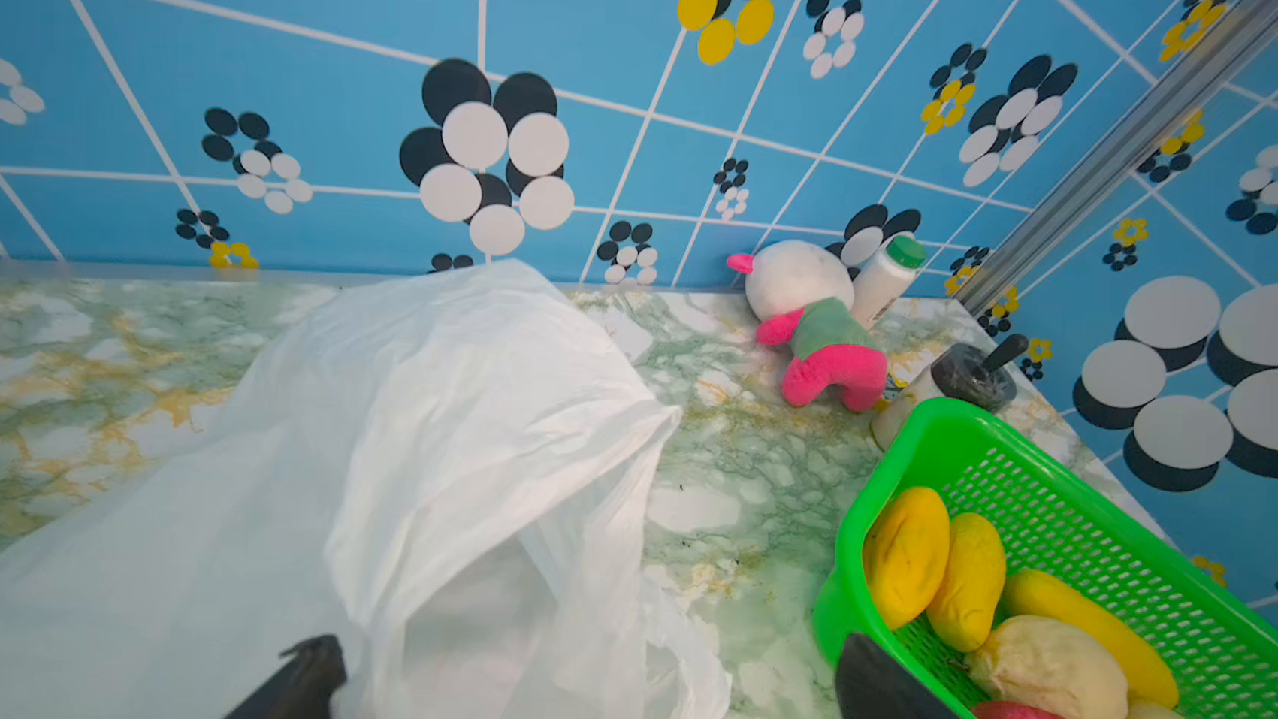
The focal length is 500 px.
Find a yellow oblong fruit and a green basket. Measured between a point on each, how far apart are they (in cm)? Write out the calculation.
Yellow oblong fruit: pixel (965, 602), depth ≈ 36.4 cm
Green basket: pixel (1065, 530), depth ≈ 40.6 cm
Gap in the image plane ≈ 11.7 cm
Depth gap = 40.6 - 36.4 = 4.2 cm
Distance = sqrt(gap in the image plane^2 + depth gap^2) = sqrt(11.7^2 + 4.2^2) = 12.4 cm
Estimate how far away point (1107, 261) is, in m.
0.629
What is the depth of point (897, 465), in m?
0.365
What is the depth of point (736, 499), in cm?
42.5
